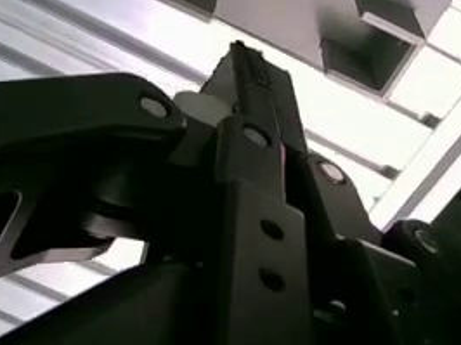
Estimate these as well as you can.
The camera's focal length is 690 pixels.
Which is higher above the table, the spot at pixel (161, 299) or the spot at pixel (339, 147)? spot at pixel (161, 299)
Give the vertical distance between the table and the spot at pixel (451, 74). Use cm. 0.0
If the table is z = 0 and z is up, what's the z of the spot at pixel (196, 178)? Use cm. 24.7
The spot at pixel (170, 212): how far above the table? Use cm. 25.1
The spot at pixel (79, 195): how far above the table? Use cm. 25.4
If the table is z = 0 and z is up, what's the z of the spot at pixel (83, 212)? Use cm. 25.5
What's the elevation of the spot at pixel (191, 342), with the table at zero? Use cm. 28.5
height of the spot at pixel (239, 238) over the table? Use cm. 27.1
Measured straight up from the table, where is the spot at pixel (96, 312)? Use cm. 28.6
